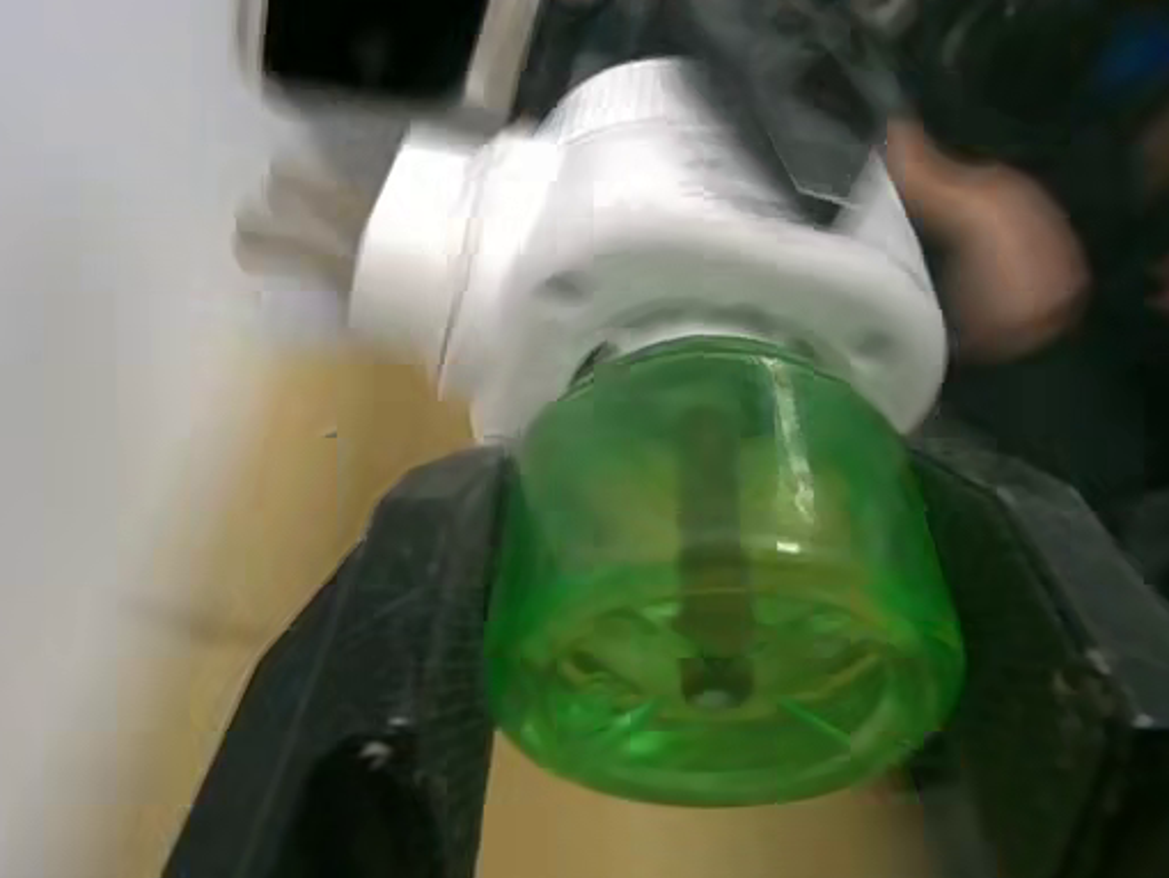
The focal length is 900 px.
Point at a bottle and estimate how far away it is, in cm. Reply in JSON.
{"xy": [711, 585], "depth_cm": 7.4}
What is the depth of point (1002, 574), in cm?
7.2
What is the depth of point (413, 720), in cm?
5.9
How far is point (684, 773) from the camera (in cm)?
8.9
